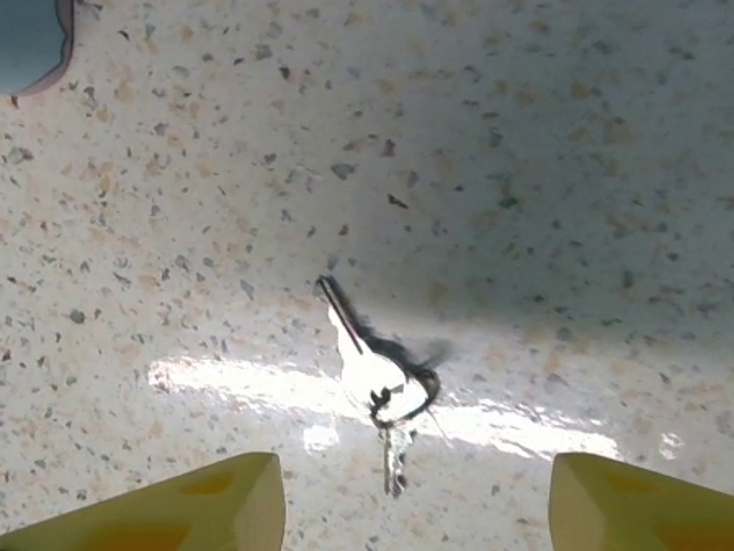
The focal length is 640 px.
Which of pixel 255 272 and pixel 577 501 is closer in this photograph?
pixel 577 501

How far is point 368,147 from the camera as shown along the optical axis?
4.74 inches

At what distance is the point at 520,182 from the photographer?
11.5 cm

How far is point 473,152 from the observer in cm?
11.6

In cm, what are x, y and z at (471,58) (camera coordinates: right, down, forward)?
(1.9, -3.9, 11.1)

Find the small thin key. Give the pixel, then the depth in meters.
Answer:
(376,388), 0.134 meters

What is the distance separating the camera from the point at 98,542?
7.3 centimetres

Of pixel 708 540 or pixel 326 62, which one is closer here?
pixel 708 540

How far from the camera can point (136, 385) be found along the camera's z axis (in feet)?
0.49

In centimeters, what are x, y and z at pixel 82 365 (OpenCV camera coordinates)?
(-6.5, 2.0, 15.0)

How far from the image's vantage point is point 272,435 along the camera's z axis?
0.471ft

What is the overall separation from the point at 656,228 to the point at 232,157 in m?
0.08

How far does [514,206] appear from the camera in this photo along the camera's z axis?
0.384 feet

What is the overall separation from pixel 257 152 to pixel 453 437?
7.0cm

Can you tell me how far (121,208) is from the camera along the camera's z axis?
136mm

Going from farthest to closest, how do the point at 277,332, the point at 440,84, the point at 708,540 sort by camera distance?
the point at 277,332, the point at 440,84, the point at 708,540

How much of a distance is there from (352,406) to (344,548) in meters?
0.04

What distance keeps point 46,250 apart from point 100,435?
0.147ft
